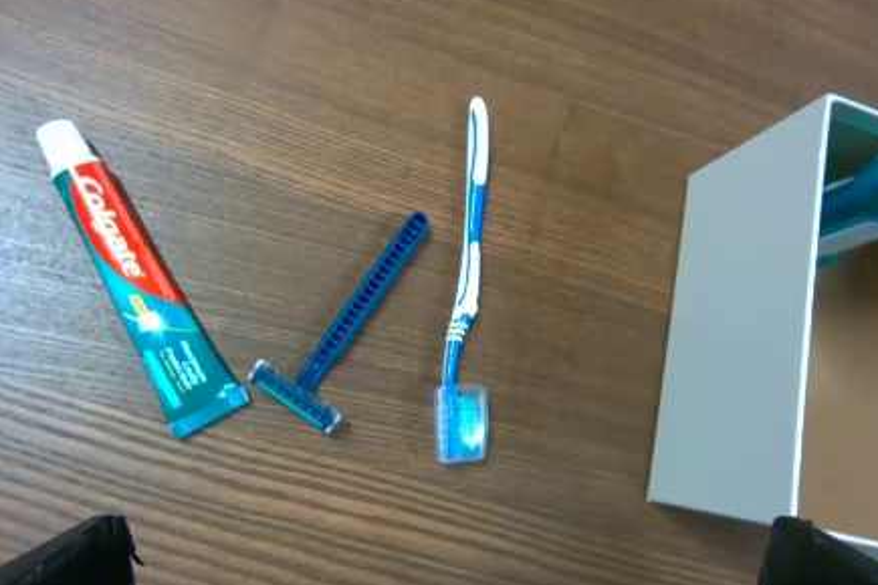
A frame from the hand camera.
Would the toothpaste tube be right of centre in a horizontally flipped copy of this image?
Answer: yes
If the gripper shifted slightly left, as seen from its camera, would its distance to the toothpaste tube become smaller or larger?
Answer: smaller
